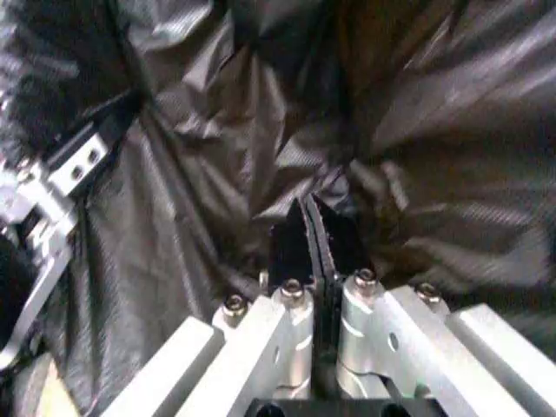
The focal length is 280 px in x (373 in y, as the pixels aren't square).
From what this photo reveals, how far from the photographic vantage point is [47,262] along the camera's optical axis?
139 millimetres

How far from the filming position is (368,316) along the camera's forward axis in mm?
86

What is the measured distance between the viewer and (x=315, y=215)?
12.3cm

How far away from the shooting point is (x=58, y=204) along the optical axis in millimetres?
141

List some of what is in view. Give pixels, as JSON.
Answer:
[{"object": "bag", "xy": [218, 114]}]

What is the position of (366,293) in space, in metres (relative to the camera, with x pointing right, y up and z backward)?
(0.029, -0.020, -0.088)

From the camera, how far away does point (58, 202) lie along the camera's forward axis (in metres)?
0.14

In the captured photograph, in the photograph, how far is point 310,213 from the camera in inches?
4.97

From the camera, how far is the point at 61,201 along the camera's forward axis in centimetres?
14.2

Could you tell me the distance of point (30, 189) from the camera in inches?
5.32
